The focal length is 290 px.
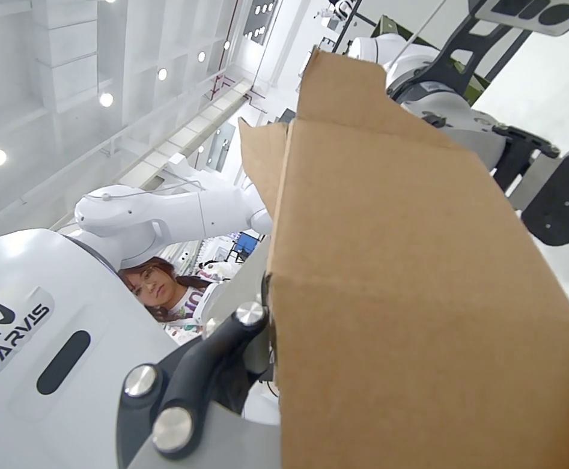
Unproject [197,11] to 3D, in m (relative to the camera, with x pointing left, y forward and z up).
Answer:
(1.616, 5.060, 4.124)

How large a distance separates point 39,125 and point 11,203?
1136 mm

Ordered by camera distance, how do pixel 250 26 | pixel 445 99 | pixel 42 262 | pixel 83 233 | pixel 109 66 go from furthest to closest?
1. pixel 250 26
2. pixel 109 66
3. pixel 83 233
4. pixel 42 262
5. pixel 445 99

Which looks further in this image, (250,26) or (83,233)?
(250,26)

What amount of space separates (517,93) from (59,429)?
2.254 ft

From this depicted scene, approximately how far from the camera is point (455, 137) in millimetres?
184

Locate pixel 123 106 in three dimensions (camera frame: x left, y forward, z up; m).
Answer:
(2.712, 4.725, 2.158)

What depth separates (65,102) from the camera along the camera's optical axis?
396.6 centimetres

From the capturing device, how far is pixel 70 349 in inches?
11.95

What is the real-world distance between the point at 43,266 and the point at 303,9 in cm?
663.7

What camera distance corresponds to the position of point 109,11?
148.80 inches

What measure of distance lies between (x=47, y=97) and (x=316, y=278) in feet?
17.287

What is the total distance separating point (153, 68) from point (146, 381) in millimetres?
6072

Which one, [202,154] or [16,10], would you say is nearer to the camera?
[16,10]

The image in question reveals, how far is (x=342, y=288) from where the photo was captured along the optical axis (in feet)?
0.202

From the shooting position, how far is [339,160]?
0.324 ft

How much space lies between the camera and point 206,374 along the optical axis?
0.068m

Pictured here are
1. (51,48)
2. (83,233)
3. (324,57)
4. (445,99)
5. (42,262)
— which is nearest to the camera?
(324,57)

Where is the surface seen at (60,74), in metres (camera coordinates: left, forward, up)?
(3.045, 3.716, 2.164)

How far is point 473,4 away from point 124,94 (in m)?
5.593

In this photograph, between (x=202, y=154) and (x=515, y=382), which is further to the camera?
(x=202, y=154)

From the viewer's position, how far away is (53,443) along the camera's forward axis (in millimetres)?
274

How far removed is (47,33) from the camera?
3.282 m
